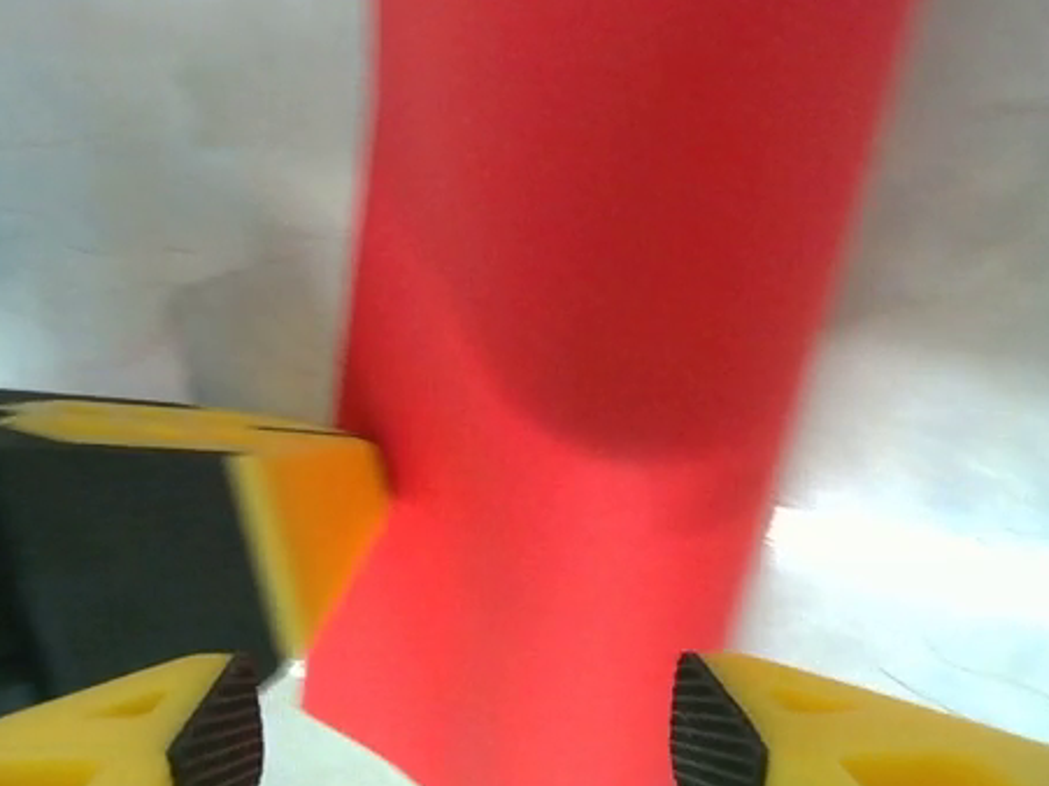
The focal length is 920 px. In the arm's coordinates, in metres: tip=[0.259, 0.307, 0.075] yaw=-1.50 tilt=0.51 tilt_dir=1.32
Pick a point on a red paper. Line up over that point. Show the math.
Red paper: at (626, 212)
Where the gripper would land: (655, 463)
Offset right in the image ≈ -0.006 m
Offset up in the image ≈ 0.040 m
Image right, in the arm's axes = (cos(yaw), sin(yaw)) = (cos(-1.50), sin(-1.50)) = (0.071, -0.997)
Image up, in the arm's axes = (-sin(yaw), cos(yaw)) = (0.997, 0.071)
Move = offset right × image right + offset up × image up = -0.006 × (0.071, -0.997) + 0.040 × (0.997, 0.071) = (0.039, 0.009) m
Target = tip + move = (0.259, 0.307) + (0.039, 0.009) = (0.298, 0.316) m
Length of the move = √(0.039² + 0.009²) = 0.040 m
Already lined up (within 0.02 m)? 0.040 ≥ 0.02, so no
